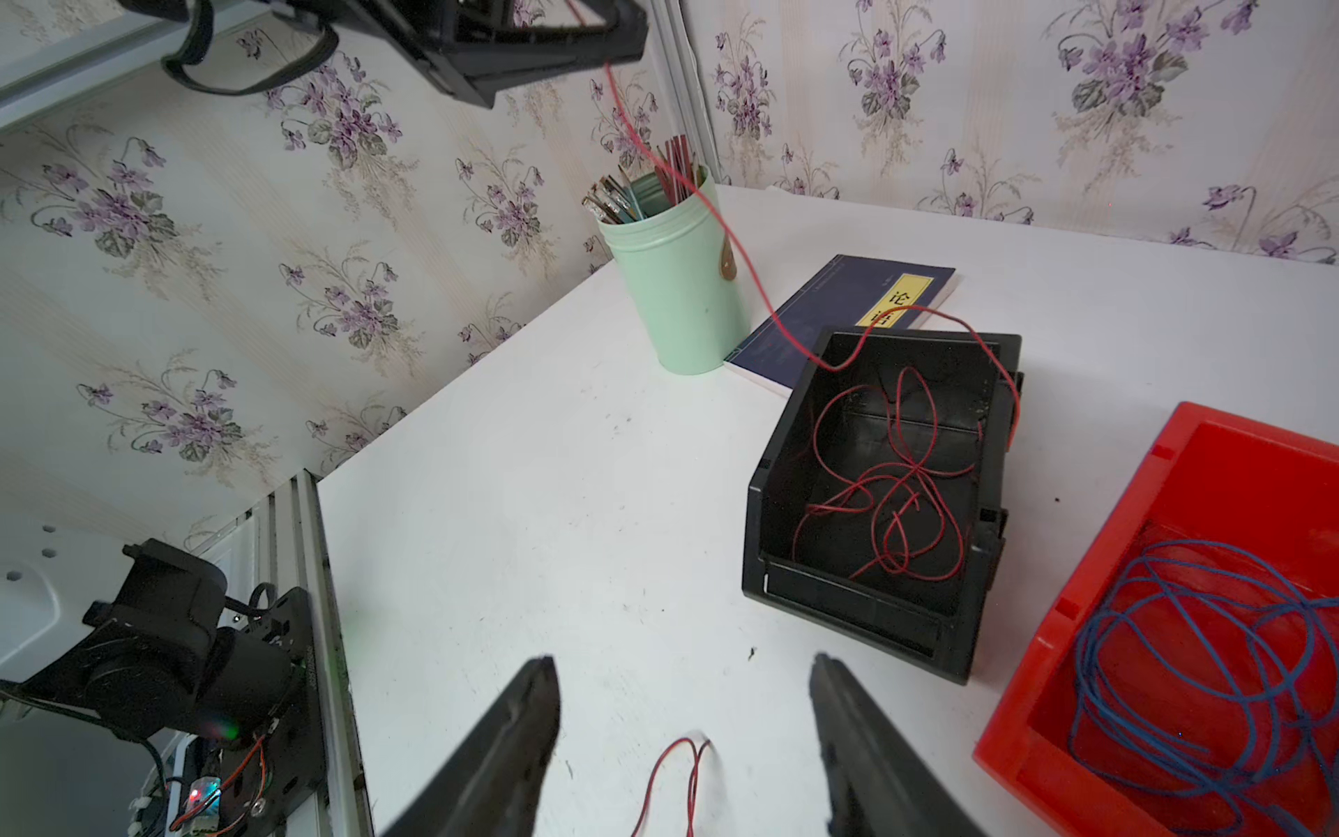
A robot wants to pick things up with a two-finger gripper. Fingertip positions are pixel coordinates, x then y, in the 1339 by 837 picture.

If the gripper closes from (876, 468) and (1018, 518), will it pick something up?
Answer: Yes

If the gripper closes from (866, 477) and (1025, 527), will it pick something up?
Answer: Yes

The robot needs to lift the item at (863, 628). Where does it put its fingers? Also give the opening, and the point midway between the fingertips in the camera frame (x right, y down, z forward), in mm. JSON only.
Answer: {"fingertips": [[872, 469], [1022, 502]], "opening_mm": 75, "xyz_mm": [153, 37, 268]}

